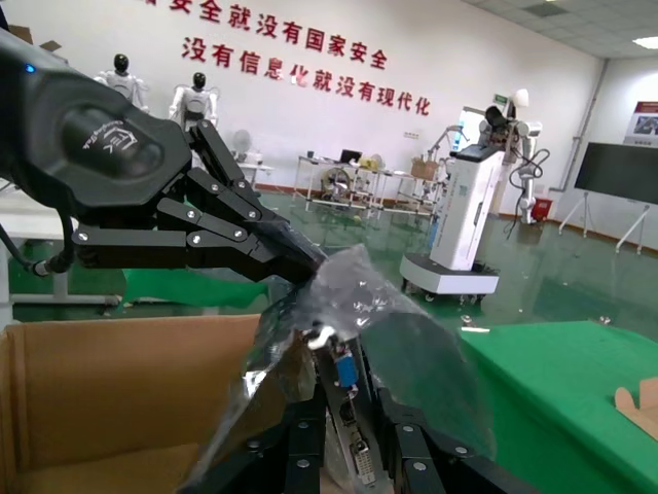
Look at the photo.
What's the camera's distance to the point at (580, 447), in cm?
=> 66.4
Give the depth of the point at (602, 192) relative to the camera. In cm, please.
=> 580.2
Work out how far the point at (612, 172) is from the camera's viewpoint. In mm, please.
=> 5698
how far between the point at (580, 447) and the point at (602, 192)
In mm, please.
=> 6345
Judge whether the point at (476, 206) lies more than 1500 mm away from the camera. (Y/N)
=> Y.
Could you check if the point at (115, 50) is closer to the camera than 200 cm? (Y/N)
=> N.
